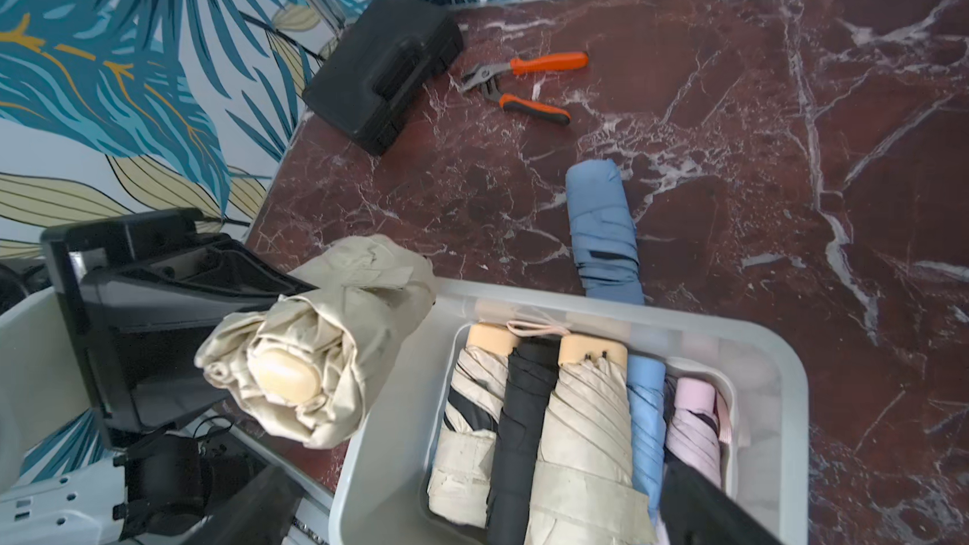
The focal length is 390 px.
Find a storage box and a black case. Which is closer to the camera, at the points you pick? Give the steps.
Storage box: at (781, 377), depth: about 21.7 cm
Black case: at (383, 69), depth: about 59.2 cm
Depths: 21.7 < 59.2
Answer: storage box
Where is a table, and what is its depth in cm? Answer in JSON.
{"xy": [829, 164], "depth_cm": 37.2}
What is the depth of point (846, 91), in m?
0.387
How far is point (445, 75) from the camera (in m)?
0.625
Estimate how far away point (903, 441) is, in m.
0.294
